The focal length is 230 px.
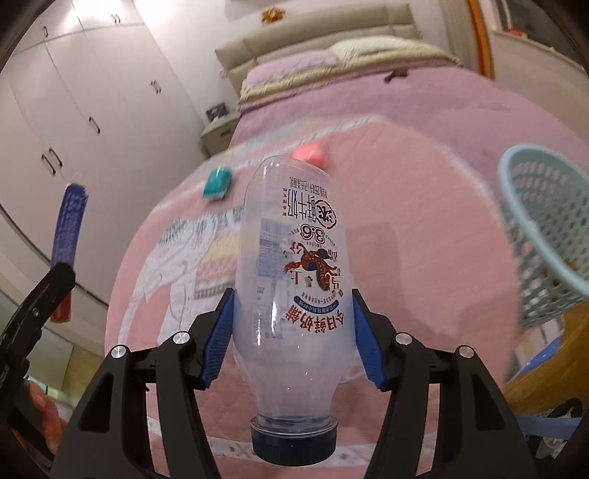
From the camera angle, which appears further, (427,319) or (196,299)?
(196,299)

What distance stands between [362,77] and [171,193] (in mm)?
1396

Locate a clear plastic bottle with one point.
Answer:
(291, 273)

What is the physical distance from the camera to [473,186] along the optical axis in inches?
7.01

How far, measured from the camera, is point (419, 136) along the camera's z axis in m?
0.250

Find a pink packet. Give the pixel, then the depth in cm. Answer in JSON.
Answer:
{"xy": [311, 155], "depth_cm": 27.1}

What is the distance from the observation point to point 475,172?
18.8cm

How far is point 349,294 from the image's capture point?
0.111 metres

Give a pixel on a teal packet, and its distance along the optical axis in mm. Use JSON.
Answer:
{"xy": [218, 183], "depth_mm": 315}

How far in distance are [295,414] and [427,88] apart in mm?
1281

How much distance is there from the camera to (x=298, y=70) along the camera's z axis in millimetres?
1238

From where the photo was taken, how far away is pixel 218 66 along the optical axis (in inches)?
65.48

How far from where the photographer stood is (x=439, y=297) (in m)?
0.142

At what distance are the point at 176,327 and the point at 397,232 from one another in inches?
9.82

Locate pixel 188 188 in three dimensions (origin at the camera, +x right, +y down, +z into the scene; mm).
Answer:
(-206, -100, 402)

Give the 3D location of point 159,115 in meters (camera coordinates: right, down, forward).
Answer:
(-1.089, -0.997, 1.398)

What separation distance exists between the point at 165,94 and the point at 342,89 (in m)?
1.549

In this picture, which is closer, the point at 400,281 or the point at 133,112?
the point at 400,281

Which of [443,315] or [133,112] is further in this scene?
[133,112]

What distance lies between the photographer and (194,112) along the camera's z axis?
6.338 ft
